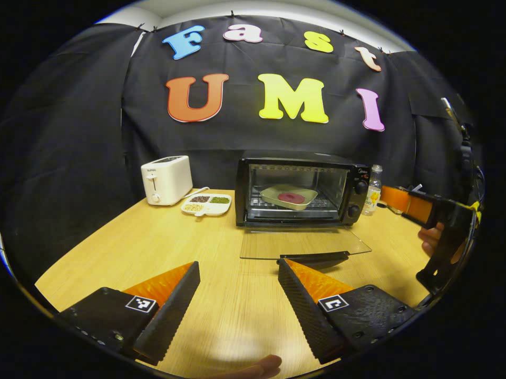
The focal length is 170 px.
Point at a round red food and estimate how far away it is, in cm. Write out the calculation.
Pixel: (292, 198)
Edges: (278, 195), (304, 200)
Size in the image = sqrt((304 - 278)^2 + (200 - 195)^2) = 26 px
True size: about 7.4 cm
Depth = focal length * true size / size in the image = 170 * 7.4 / 26 = 48.4 cm
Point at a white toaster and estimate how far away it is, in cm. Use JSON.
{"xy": [166, 172], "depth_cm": 48.3}
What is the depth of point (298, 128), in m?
0.675
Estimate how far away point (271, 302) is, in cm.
20.0
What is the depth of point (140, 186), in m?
0.760
